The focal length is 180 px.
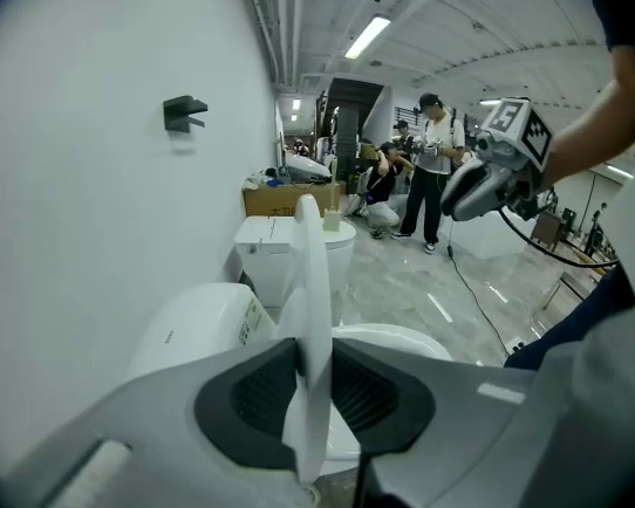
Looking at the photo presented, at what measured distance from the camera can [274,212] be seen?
4.876 feet

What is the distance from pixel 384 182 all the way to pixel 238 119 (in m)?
1.731

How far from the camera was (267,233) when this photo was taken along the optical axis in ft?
3.070

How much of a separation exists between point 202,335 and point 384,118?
5388 millimetres

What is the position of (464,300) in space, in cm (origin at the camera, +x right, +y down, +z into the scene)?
(120.0, 38.0, 119.5)

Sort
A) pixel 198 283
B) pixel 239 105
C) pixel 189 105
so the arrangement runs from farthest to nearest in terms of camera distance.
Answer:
1. pixel 239 105
2. pixel 198 283
3. pixel 189 105

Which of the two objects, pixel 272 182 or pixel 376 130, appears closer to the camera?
pixel 272 182

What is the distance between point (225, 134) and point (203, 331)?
120.7cm

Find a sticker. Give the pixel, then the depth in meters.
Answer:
[250,323], 0.369 meters

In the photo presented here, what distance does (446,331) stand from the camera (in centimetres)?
96.1

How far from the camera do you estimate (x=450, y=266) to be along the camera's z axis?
63.42 inches

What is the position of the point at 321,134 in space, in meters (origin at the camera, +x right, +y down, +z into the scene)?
(0.139, -3.516, 4.600)

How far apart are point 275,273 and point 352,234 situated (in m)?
0.485

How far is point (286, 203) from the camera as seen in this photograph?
4.759ft

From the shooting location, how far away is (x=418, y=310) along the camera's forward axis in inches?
44.38

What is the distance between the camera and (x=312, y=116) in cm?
443.1

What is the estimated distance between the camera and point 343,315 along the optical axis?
43.23 inches

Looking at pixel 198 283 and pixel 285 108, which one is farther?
pixel 285 108
